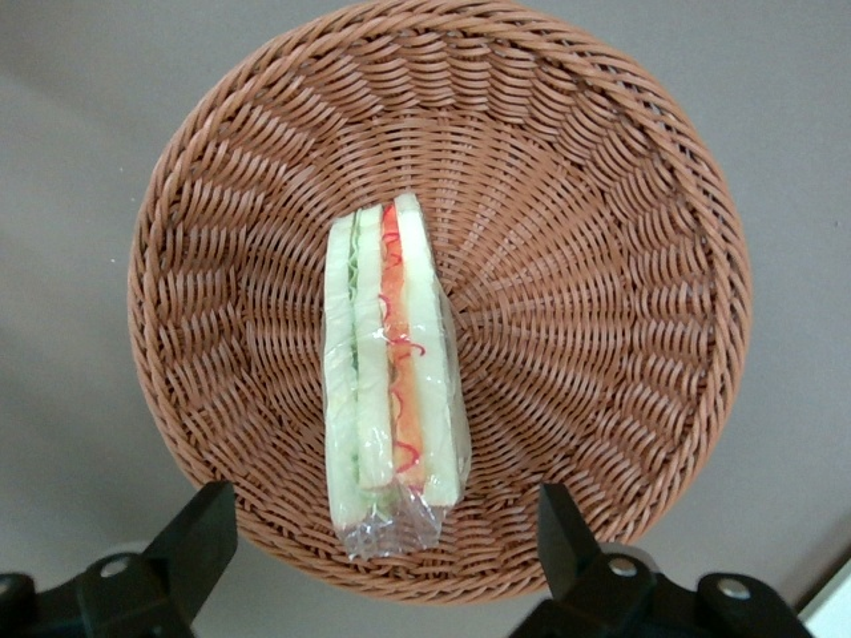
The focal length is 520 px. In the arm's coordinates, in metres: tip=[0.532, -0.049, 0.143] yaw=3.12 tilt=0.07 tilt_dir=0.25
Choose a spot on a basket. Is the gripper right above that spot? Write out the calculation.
Basket: at (599, 266)
Spot straight below the gripper: (398, 461)
Offset right in the image ≈ 0.093 m
Offset up in the image ≈ 0.062 m
Image right, in the arm's axes = (cos(yaw), sin(yaw)) = (cos(3.12), sin(3.12)) = (-1.000, 0.022)
Image up, in the arm's axes = (-sin(yaw), cos(yaw)) = (-0.022, -1.000)
Move = offset right · image right + offset up · image up = 0.093 · (-1.000, 0.022) + 0.062 · (-0.022, -1.000) = (-0.094, -0.060) m
Target = tip + move = (0.532, -0.049) + (-0.094, -0.060) = (0.438, -0.109) m
Distance to move = √((-0.094)² + (-0.060)²) = 0.112 m
Lined up (within 0.02 m)? 0.112 ≥ 0.02, so no
